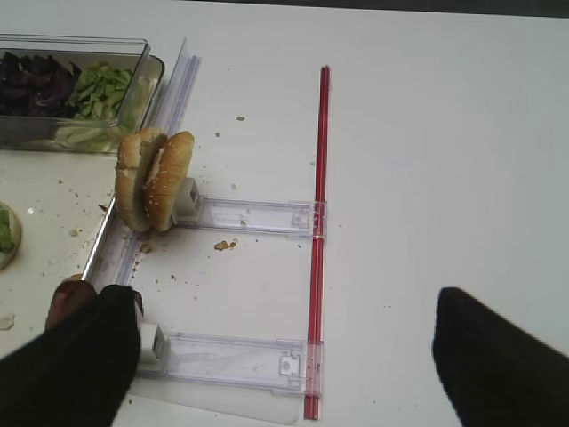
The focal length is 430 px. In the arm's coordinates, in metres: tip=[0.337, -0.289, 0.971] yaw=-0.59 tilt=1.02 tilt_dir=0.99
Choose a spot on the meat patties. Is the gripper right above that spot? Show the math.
Meat patties: pixel (67, 298)
Spot straight below the gripper: below the image
Gap right in the image ≈ -0.150 m
Gap up in the image ≈ 0.080 m
Image right, in the arm's axes = (cos(yaw), sin(yaw)) = (cos(-0.59), sin(-0.59)) = (0.831, -0.556)
Image up, in the arm's axes = (-sin(yaw), cos(yaw)) = (0.556, 0.831)
Move = gap right * image right + gap up * image up = -0.150 * (0.831, -0.556) + 0.080 * (0.556, 0.831) = (-0.080, 0.150) m
Goal = tip + move = (0.337, -0.289) + (-0.080, 0.150) = (0.257, -0.139) m
Distance to move = sqrt((-0.080)^2 + 0.150^2) = 0.170 m
Lined up (within 0.02 m)? 0.170 >= 0.02, so no
